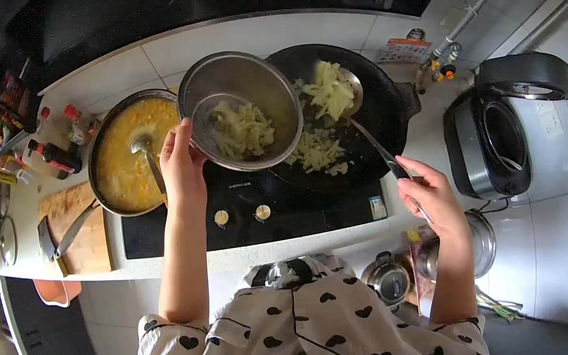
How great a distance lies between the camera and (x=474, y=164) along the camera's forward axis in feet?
1.692

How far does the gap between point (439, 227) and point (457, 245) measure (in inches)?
1.49

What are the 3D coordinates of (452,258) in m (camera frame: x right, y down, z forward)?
(0.229, 0.108, 0.260)

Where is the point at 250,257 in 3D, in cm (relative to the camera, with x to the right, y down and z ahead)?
(-8.7, 20.3, 59.5)

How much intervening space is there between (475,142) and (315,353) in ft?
2.083

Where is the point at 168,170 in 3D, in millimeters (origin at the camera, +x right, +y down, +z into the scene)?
(-151, -10, 295)

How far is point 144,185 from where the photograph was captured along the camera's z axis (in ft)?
1.606

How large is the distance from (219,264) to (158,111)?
0.418 m

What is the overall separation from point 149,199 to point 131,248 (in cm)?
20.6

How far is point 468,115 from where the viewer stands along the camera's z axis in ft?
1.717

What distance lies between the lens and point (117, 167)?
486 millimetres

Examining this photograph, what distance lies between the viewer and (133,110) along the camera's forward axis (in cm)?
51.7

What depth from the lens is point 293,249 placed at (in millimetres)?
613

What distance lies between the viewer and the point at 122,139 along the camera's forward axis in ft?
1.648

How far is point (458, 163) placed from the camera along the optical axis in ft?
1.985

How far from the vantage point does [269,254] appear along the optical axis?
60.0cm
